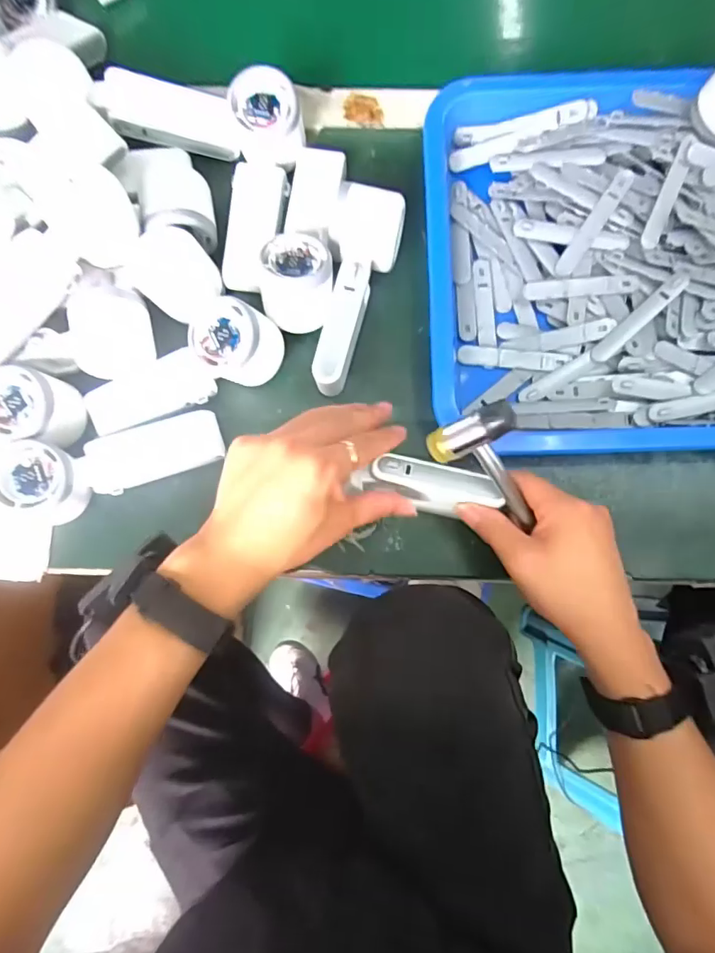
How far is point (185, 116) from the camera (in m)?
0.391
